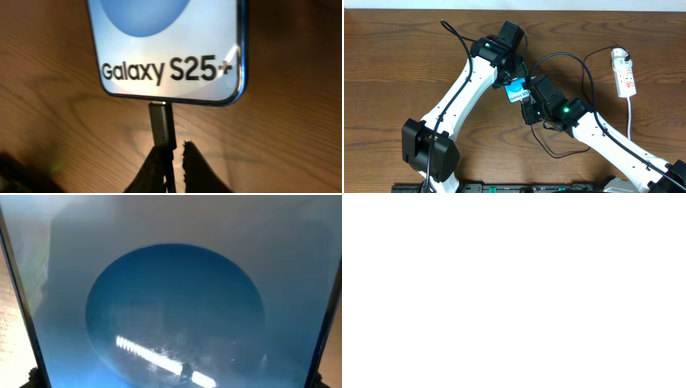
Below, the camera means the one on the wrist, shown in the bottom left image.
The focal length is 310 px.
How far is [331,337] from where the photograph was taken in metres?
0.31

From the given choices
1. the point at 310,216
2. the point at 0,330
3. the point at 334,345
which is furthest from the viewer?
the point at 334,345

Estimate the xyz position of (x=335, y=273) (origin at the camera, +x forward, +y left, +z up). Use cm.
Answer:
(7.3, -4.0, 0.4)

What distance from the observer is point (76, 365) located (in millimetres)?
84

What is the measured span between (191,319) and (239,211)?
2.9 centimetres

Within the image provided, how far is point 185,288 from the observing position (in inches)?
2.99

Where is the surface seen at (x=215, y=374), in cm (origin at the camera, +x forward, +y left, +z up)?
(8.5, -1.2, -2.3)

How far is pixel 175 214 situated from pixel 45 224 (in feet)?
0.10

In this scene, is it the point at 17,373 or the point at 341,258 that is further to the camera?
the point at 17,373

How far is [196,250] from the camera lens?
2.83 inches

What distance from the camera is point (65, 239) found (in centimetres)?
7.1

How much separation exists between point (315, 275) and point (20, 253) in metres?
0.07

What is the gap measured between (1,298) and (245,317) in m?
0.21

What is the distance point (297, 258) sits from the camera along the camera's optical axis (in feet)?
0.23

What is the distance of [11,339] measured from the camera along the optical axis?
0.782 feet

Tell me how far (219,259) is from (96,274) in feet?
0.10

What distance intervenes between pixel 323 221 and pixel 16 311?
0.23 metres

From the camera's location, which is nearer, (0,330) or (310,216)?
(310,216)

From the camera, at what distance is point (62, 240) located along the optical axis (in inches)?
2.81

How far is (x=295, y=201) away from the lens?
66 millimetres

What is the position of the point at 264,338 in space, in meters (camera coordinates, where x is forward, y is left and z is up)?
(0.081, -0.025, -0.012)

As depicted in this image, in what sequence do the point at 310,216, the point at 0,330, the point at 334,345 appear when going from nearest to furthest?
the point at 310,216
the point at 0,330
the point at 334,345
